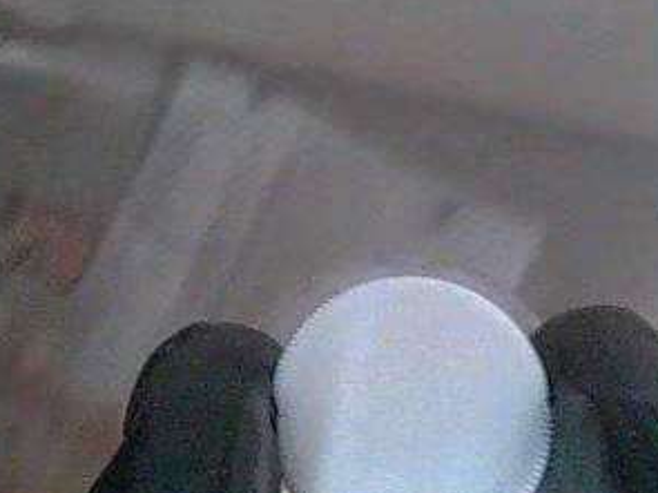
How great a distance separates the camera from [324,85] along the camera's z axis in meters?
0.664

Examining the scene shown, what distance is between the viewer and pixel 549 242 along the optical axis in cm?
61.4

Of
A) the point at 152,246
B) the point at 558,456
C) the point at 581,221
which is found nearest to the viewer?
the point at 558,456

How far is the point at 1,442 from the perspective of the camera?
2.539 ft

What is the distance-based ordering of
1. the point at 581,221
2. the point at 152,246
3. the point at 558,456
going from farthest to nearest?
the point at 152,246, the point at 581,221, the point at 558,456

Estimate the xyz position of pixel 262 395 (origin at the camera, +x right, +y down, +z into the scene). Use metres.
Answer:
(-0.007, 0.015, 0.087)

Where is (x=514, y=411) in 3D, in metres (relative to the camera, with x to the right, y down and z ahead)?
(0.018, 0.016, 0.089)

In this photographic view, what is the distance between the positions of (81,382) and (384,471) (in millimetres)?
694

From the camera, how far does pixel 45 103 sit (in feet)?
2.491

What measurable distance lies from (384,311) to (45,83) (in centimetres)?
72.2

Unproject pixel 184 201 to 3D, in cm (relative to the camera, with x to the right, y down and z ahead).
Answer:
(-11.3, -3.4, 70.5)

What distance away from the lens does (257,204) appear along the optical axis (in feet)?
2.236

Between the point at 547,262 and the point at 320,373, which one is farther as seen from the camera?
the point at 547,262

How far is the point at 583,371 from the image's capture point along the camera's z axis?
8.6cm

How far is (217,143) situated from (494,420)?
2.040 feet

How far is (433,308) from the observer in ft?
0.308

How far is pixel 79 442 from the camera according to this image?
742 millimetres

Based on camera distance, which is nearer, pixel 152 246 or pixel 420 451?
pixel 420 451

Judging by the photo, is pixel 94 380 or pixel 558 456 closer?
pixel 558 456

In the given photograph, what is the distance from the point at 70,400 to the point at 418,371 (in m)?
0.702

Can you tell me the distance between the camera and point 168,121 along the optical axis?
2.335 feet

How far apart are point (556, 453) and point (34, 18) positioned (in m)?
0.759

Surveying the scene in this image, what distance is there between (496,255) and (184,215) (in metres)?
0.244
